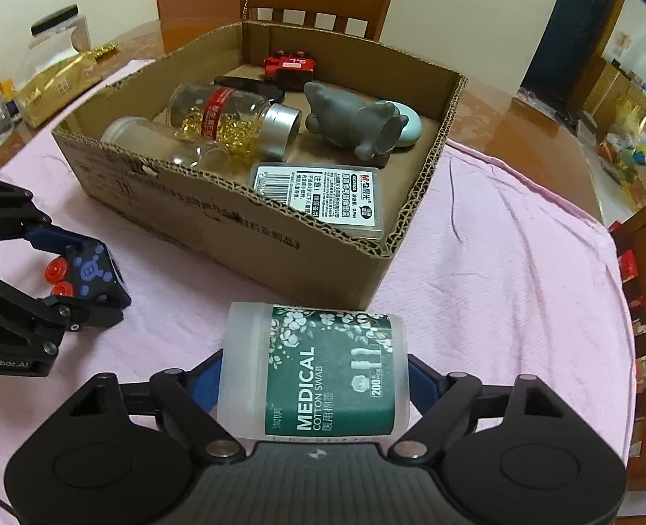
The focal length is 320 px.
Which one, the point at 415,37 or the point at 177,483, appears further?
the point at 415,37

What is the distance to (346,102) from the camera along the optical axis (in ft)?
0.67

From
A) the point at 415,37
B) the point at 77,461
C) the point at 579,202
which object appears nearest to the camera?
the point at 77,461

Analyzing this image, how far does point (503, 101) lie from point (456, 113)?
0.15 meters

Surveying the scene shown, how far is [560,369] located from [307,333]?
186 millimetres

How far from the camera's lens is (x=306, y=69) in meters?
0.27

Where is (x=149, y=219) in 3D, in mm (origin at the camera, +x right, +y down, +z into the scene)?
(-112, -30, 184)

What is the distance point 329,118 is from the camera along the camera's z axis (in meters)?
0.20

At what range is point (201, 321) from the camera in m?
0.17

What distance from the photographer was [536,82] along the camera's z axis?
8.250 feet

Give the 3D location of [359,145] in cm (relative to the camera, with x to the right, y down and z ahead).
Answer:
(2.4, -7.9, 20.2)

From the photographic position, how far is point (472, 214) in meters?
0.24

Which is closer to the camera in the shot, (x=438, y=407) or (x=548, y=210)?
(x=438, y=407)

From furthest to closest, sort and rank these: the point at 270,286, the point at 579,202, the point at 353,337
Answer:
the point at 579,202 > the point at 270,286 > the point at 353,337

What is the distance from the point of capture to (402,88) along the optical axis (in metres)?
0.28

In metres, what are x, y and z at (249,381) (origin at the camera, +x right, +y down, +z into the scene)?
(-0.030, 0.048, 0.120)

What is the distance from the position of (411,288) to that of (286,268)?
0.09 meters

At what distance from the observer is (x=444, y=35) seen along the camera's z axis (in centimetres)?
140.5

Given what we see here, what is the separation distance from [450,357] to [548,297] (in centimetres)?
10.7

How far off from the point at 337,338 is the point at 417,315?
7.7cm

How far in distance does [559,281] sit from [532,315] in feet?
0.18

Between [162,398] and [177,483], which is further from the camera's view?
[162,398]

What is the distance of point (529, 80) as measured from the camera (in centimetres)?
251.5
